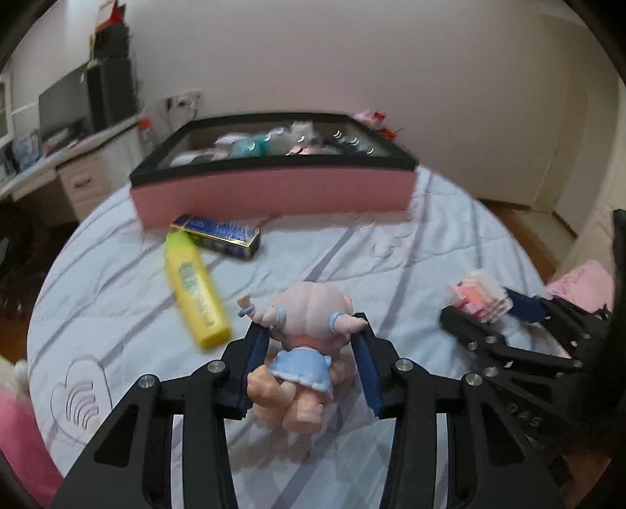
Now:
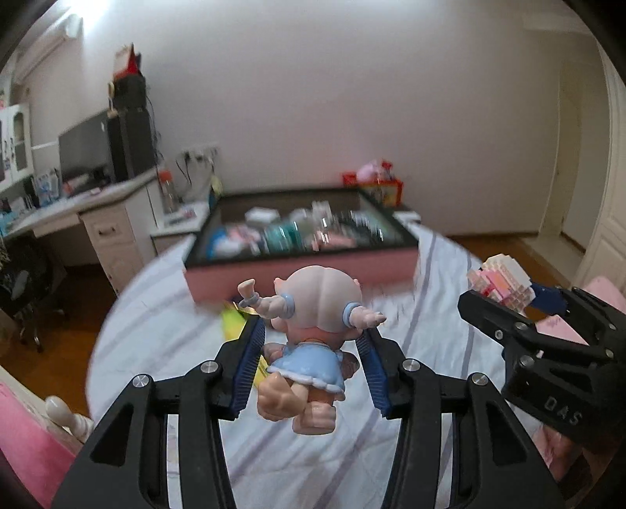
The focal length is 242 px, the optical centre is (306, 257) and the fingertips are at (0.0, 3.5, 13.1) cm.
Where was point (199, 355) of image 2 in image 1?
[132, 289]
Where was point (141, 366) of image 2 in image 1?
[72, 307]
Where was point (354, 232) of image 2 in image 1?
[338, 150]
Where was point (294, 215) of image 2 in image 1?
[270, 131]
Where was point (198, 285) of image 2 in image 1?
[146, 206]
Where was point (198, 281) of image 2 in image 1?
[146, 201]
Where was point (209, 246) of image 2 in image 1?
[165, 162]
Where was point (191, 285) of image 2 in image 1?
[139, 206]
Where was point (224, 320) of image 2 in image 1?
[168, 243]
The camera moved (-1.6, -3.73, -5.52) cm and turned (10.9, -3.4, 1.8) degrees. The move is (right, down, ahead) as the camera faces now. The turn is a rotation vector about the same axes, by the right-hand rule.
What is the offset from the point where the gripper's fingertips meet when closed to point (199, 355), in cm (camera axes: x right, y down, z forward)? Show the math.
In image 1: (132, 289)
Lens distortion: too large to triangulate
Depth by eye: about 19.4 cm
Right of the camera: about -10.0 cm
Down from the camera: about 9.0 cm
Offset = (right, down, depth) - fingertips = (-10.0, 9.0, 19.4) - (0.0, 3.5, 13.1) = (-10.0, 5.5, 6.3) cm
Between the fingers? no
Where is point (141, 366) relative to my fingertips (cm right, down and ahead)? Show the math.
In image 1: (72, 307)
Lens distortion: too large to triangulate
Depth by eye: about 17.3 cm
Right of the camera: about -15.8 cm
Down from the camera: about 10.4 cm
Offset = (right, down, depth) - fingertips = (-15.8, 10.4, 17.3) - (0.0, 3.5, 13.1) = (-15.8, 6.9, 4.2) cm
Between the fingers? no
